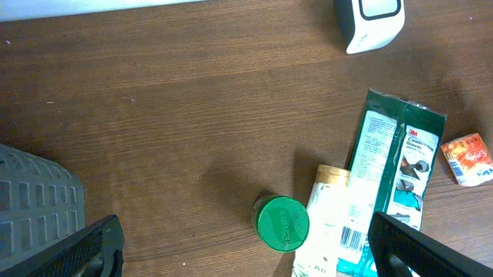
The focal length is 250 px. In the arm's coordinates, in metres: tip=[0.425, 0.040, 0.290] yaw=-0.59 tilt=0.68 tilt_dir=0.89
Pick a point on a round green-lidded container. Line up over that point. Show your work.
Round green-lidded container: at (280, 218)
Spot straight below the gripper: (232, 202)
Offset right in the picture ≈ 0.057 m
Offset up in the picture ≈ -0.017 m
Picture right, in the arm's axes = (cos(yaw), sin(yaw)) = (cos(-0.59), sin(-0.59)) = (0.831, -0.556)
Picture up, in the arm's axes = (-sin(yaw), cos(yaw)) = (0.556, 0.831)
Move = offset right × picture right + offset up × picture up = 0.057 × (0.831, -0.556) + (-0.017) × (0.556, 0.831) = (0.038, -0.046) m
Target = tip + move = (0.425, 0.040) + (0.038, -0.046) = (0.463, -0.006) m
Distance to move = √(0.038² + (-0.046)²) = 0.060 m
Lined up before the move (within 0.02 m)? 0.060 ≥ 0.02, so no
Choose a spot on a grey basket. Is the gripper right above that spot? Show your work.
Grey basket: at (41, 191)
Spot straight below the gripper: (232, 202)
Offset right in the picture ≈ -0.201 m
Offset up in the picture ≈ 0.013 m
Picture right, in the arm's axes = (cos(yaw), sin(yaw)) = (cos(-0.59), sin(-0.59)) = (0.831, -0.556)
Picture up, in the arm's axes = (-sin(yaw), cos(yaw)) = (0.556, 0.831)
Move = offset right × picture right + offset up × picture up = -0.201 × (0.831, -0.556) + 0.013 × (0.556, 0.831) = (-0.160, 0.123) m
Target = tip + move = (0.425, 0.040) + (-0.160, 0.123) = (0.265, 0.163) m
Distance to move = √((-0.160)² + 0.123²) = 0.202 m
Lined up (within 0.02 m)? 0.202 ≥ 0.02, so no
